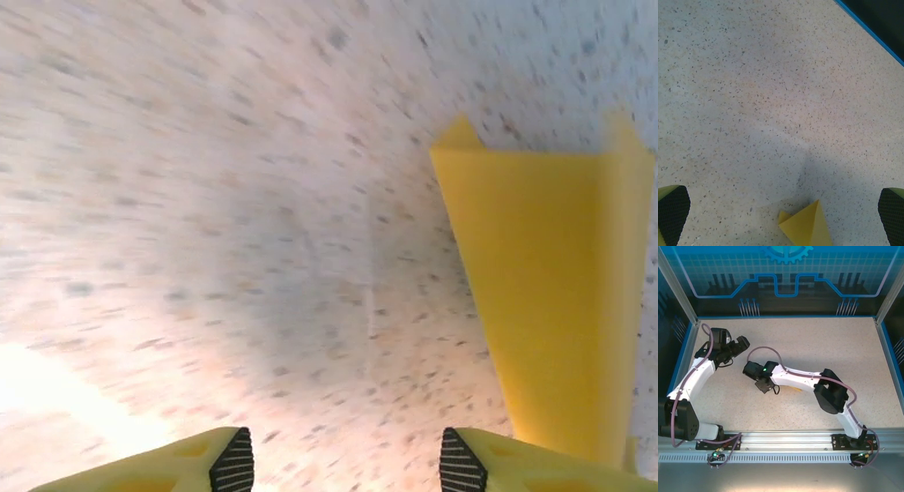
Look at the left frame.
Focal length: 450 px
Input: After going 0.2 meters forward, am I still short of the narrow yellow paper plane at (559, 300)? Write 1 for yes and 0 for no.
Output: 0
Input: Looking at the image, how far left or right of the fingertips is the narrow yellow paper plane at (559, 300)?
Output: Right: 0.076 meters.
